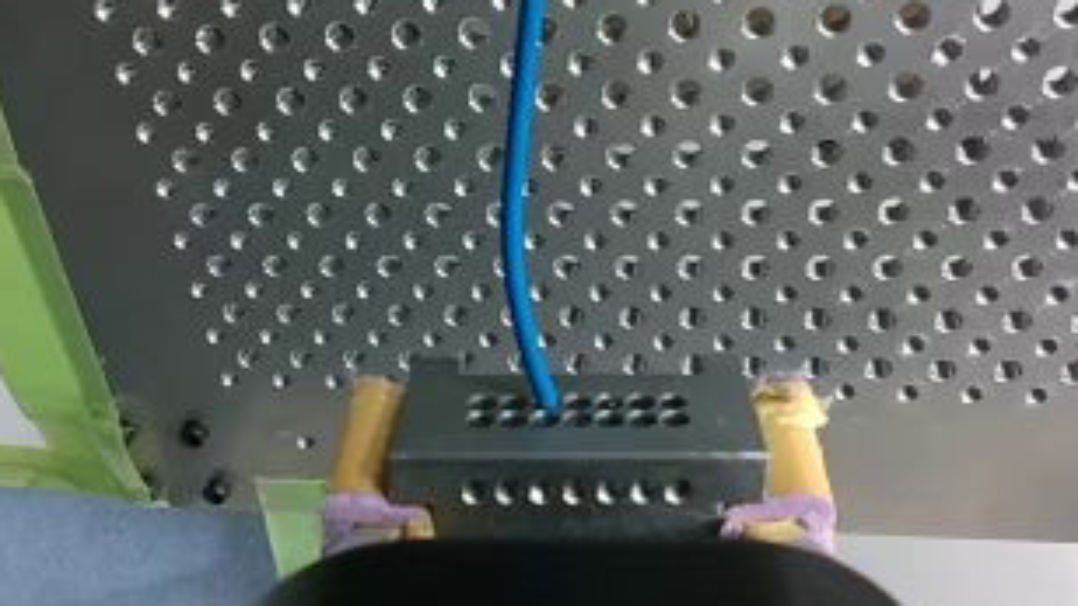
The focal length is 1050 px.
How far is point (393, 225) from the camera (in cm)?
33.7
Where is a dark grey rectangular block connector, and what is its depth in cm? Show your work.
Position in the image: (631, 464)
Edges: (393, 446), (761, 446)
Size in the image = 761 - 393 = 368 px
True size ≈ 3.8 cm
Depth = focal length × true size / size in the image = 1050 × 3.8 / 368 = 10.8 cm
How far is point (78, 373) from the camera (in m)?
0.394
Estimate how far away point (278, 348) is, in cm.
37.3
